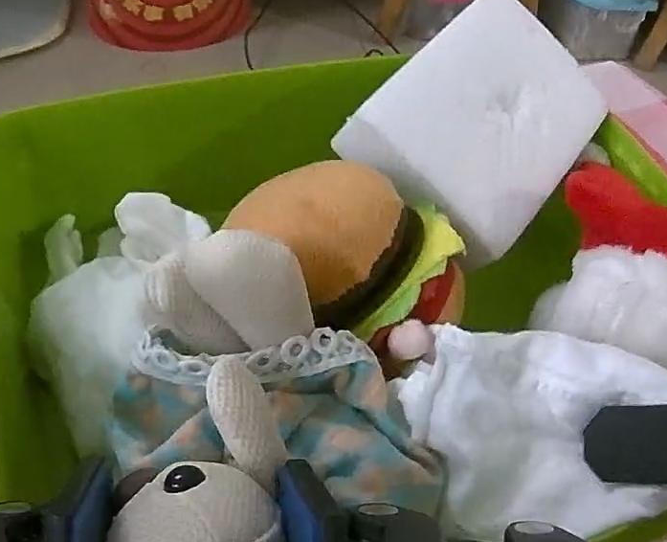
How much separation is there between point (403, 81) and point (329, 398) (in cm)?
12.0

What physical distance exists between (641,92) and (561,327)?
0.28 metres

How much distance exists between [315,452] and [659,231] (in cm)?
13.2

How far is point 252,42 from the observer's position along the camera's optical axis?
38.09 inches

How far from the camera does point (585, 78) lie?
27.3cm

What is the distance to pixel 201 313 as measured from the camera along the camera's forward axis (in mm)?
170

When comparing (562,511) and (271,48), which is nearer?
(562,511)

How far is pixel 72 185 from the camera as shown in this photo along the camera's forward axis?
26.2 centimetres

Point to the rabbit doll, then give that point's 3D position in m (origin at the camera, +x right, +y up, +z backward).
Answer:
(202, 436), at (-0.028, -0.036, -0.151)

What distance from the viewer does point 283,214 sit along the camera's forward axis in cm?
19.9

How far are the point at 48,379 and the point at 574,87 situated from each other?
222 millimetres

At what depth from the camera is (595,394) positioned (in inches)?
6.58

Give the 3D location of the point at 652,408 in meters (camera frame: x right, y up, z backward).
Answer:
(0.070, -0.028, -0.143)

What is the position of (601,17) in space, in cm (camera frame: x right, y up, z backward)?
(42.5, 38.7, -100.5)

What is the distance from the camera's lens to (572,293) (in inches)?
8.73

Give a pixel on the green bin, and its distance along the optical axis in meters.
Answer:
(10, 243), 0.221 meters

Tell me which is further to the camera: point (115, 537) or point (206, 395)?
point (206, 395)

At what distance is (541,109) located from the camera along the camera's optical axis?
0.26 m

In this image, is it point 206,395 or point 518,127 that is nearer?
point 206,395
